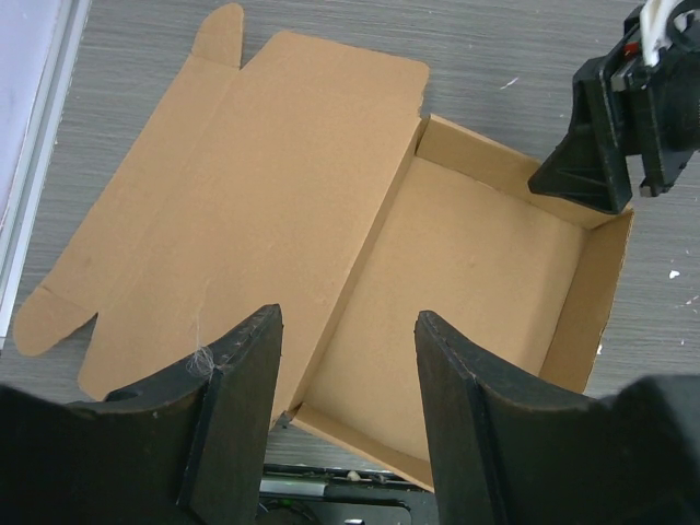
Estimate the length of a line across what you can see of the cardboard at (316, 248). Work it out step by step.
True size ≈ 42.9 cm
Opposite edges: (109, 183), (599, 337)
Size in pixels = √((599 − 109)² + (337 − 183)²) = 514 px
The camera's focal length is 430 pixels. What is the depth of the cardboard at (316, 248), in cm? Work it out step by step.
Distance from the camera = focal length × true size / size in pixels = 430 × 42.9 / 514 = 35.9 cm
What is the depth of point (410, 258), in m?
0.385
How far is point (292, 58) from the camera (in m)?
0.387
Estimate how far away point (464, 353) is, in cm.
10.0
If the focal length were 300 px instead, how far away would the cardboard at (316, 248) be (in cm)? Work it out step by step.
Distance from the camera = focal length × true size / size in pixels = 300 × 42.9 / 514 = 25.0 cm
